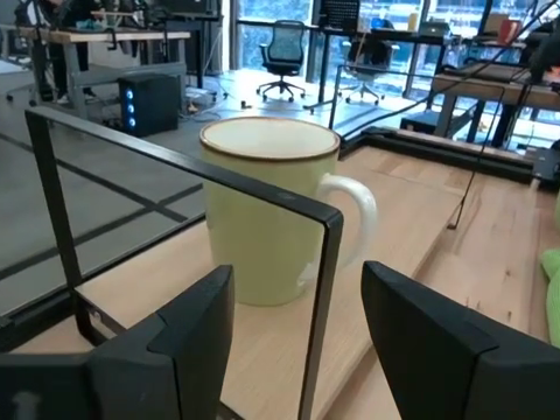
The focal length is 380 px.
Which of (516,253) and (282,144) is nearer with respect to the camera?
(282,144)

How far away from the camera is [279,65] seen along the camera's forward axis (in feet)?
15.687

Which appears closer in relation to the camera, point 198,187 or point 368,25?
point 198,187

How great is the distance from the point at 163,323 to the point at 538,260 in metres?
0.507

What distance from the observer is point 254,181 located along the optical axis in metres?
0.144

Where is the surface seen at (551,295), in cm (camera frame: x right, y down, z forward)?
(26.4, 8.4, 37.8)

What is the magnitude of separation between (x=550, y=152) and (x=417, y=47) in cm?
364.7

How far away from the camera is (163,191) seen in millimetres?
2373

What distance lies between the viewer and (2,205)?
205.8cm

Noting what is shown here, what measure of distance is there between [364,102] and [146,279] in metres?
4.660

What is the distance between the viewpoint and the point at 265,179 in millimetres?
225

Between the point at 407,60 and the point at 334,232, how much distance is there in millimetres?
4542

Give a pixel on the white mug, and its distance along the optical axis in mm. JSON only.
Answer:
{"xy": [270, 216], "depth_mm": 241}

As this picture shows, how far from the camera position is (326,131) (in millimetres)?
278

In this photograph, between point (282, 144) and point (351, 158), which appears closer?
point (282, 144)

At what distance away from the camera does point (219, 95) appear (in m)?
4.601

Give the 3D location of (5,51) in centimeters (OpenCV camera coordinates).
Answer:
(-264.8, -152.3, 348.6)

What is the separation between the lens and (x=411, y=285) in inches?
3.55
